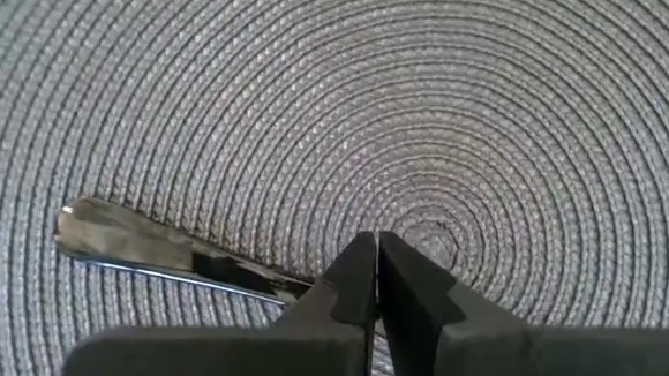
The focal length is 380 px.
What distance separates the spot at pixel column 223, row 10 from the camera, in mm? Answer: It's 129 millimetres away.
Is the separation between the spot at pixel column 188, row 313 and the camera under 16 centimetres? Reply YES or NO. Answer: YES
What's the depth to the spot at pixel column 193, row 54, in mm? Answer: Approximately 127 millimetres.
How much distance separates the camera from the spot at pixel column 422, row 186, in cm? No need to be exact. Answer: 12 centimetres or so.
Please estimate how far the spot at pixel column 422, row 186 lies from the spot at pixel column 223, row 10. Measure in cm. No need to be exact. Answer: roughly 9 centimetres
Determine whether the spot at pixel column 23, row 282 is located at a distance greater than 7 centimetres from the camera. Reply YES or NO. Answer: YES
